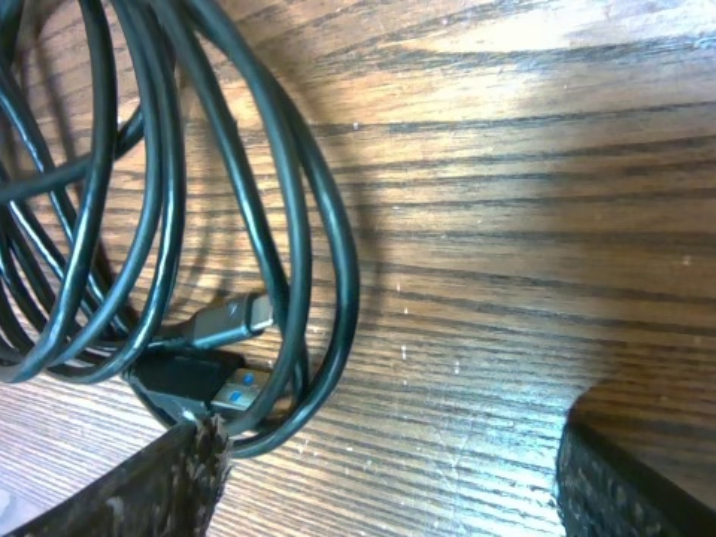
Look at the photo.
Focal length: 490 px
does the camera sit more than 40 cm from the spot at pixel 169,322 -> no
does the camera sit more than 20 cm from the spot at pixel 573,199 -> no
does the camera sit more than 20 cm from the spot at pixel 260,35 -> no
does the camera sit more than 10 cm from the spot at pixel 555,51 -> no
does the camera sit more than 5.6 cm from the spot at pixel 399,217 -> yes
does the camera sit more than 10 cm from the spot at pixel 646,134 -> no
